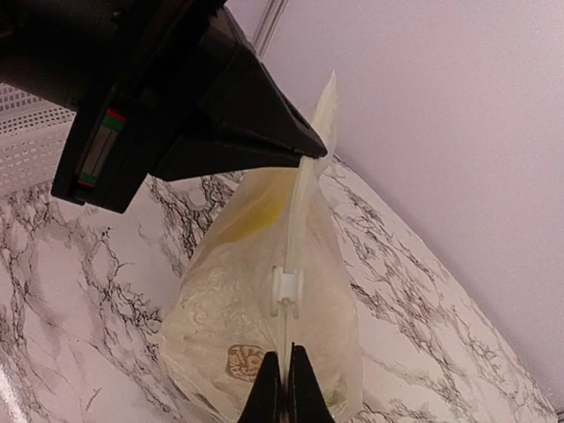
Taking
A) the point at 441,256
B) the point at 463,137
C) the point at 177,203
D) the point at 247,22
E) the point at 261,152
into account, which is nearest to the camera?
the point at 261,152

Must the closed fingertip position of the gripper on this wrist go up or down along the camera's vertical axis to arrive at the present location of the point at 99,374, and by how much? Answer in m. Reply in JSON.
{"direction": "down", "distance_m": 0.101}

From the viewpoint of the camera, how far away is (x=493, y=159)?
43.9 centimetres

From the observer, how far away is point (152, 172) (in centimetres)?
8.8

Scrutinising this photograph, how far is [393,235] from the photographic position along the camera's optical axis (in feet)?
1.733

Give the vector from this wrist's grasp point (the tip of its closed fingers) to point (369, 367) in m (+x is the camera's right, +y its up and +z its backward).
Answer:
(0.117, -0.146, -0.239)

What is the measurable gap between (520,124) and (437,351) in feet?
1.311

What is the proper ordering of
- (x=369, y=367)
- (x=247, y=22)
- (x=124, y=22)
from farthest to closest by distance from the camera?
(x=247, y=22) → (x=369, y=367) → (x=124, y=22)

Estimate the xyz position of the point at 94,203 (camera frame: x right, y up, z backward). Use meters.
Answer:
(-0.060, 0.002, -0.089)

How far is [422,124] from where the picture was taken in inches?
20.18

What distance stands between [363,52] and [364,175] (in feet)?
0.855

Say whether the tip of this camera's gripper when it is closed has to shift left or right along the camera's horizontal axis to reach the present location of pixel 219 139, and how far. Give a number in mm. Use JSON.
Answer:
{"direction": "left", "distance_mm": 19}

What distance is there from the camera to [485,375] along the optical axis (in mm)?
385

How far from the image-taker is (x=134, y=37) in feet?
0.187

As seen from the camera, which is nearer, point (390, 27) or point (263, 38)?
point (390, 27)

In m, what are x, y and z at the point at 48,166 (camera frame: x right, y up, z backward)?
(-0.276, 0.053, -0.298)

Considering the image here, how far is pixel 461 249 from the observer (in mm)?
521

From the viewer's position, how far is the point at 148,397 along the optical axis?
0.741ft

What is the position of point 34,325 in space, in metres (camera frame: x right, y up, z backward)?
(-0.234, -0.113, -0.217)

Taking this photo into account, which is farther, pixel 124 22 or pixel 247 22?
pixel 247 22

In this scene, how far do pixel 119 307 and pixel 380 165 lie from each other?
0.532m

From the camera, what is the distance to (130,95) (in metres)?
0.067

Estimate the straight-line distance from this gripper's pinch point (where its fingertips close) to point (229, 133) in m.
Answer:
0.079

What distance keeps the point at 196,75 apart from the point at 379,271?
17.54 inches

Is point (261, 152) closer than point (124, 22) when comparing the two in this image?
No

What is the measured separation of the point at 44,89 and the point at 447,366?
0.530m

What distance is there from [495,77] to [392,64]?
7.91 inches
